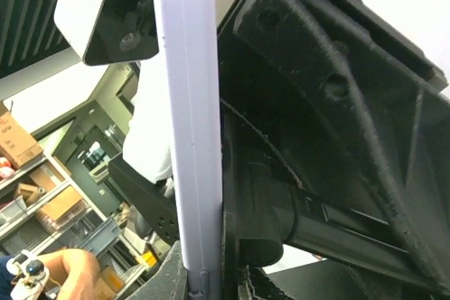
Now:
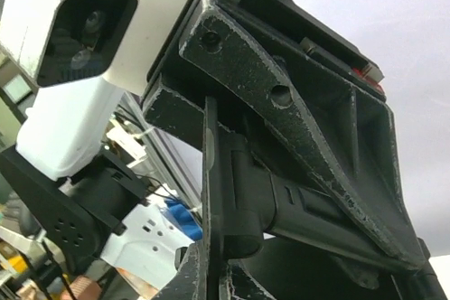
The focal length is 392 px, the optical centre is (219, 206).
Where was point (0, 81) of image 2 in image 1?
[127, 95]
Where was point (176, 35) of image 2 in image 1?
moved
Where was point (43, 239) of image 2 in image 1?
[156, 236]
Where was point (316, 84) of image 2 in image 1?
moved
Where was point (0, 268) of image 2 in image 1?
[136, 263]
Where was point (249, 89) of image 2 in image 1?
moved
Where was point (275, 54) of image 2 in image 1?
moved
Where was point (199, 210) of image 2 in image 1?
hidden
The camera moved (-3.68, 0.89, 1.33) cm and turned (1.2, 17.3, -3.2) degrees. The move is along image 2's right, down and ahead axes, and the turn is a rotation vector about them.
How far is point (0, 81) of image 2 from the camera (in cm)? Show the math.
Same point in image 1: (127, 95)
Lens distortion: small
Without the rotation = (127, 95) rotated by (-1.2, -17.3, 3.2) degrees = (-3, 81)
Disparity in x = -3 - 0 = -3 px, too small to triangulate
Depth ≈ 477.9 cm
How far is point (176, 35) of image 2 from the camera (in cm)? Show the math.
Same point in image 1: it moved, so can't triangulate
Depth ≈ 15.3 cm
